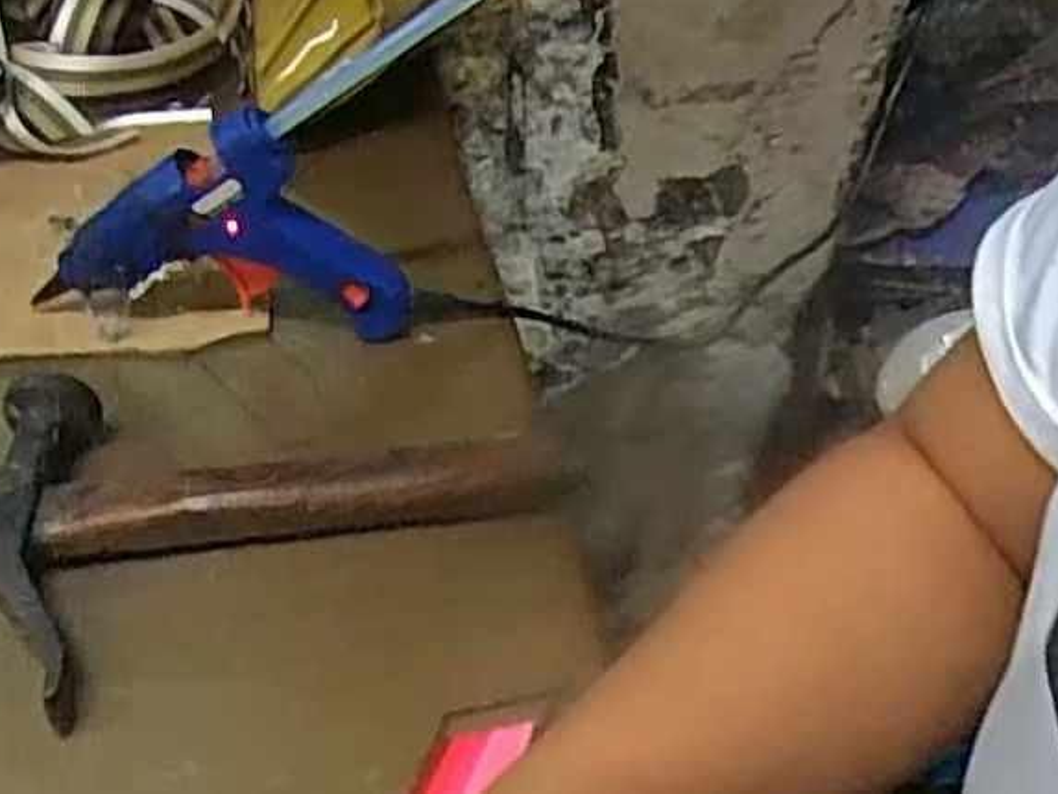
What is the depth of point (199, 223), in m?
0.430
